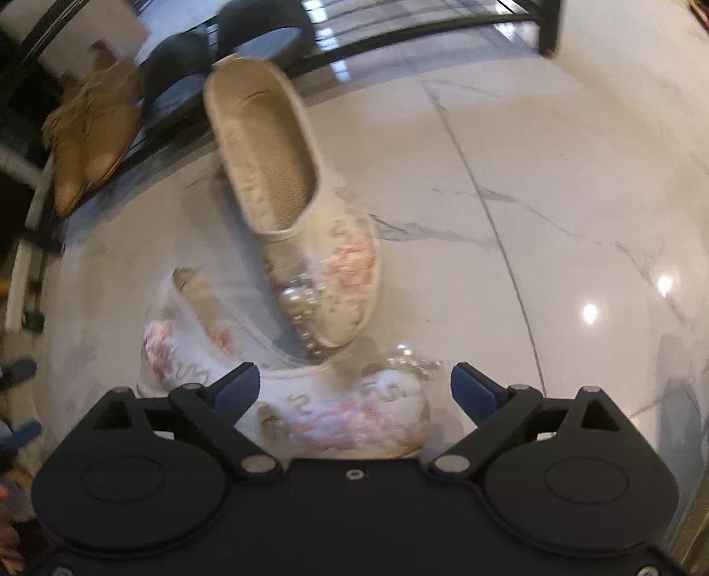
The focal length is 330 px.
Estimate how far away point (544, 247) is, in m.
0.214
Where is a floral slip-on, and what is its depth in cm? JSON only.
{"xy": [318, 243], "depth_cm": 19.6}
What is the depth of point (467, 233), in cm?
23.2
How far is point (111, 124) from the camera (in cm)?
28.1
